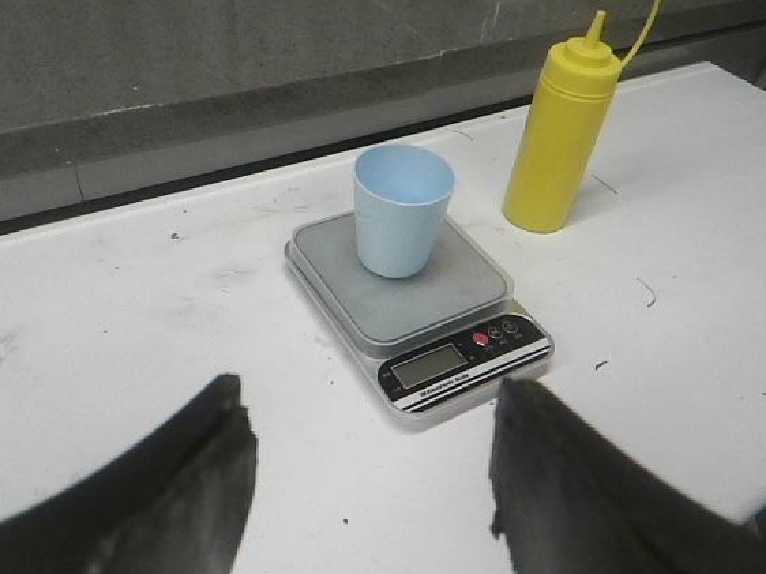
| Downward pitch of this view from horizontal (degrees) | 43 |
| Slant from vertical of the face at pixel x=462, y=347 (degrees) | 86 |
